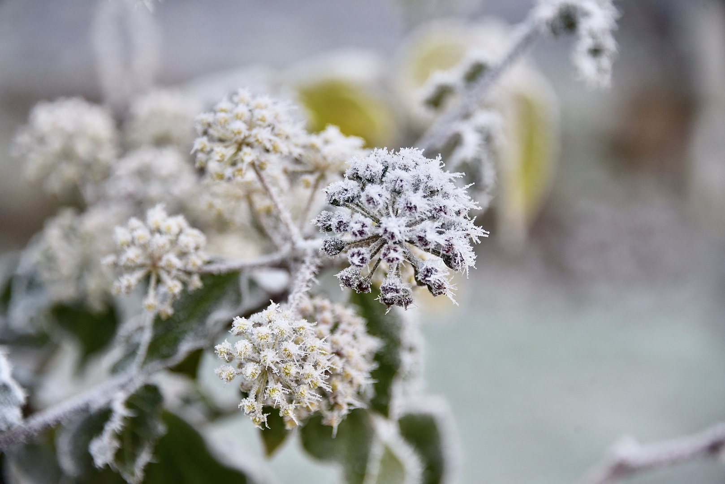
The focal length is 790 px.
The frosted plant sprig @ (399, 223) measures 38 mm across.
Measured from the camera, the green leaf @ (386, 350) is 230 mm away.
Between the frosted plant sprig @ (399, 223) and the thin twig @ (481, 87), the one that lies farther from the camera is the thin twig.
